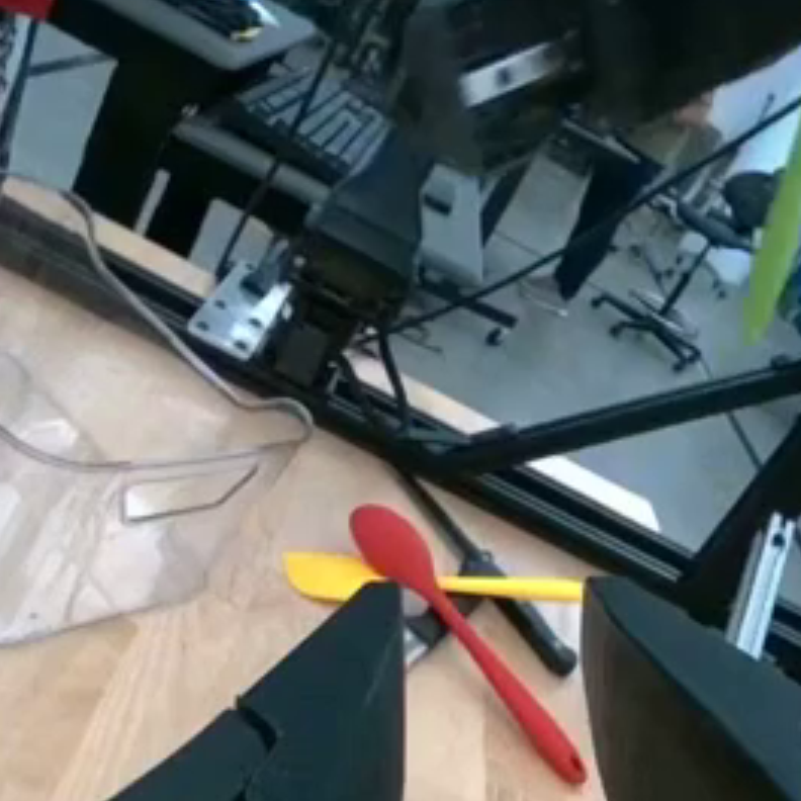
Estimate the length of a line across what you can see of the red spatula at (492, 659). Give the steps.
True size: about 19.2 cm
Endpoints: (358, 509), (584, 762)
Size in the image = sqrt((584 - 358)^2 + (762 - 509)^2) = 339 px
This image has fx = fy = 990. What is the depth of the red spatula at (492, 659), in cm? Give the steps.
Depth = focal length * true size / size in the image = 990 * 19.2 / 339 = 56.1 cm
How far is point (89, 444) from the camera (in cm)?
56.3
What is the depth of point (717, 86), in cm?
30.9
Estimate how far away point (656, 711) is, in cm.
8.2
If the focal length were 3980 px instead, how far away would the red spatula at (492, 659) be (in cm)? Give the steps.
Depth = focal length * true size / size in the image = 3980 * 19.2 / 339 = 225.4 cm
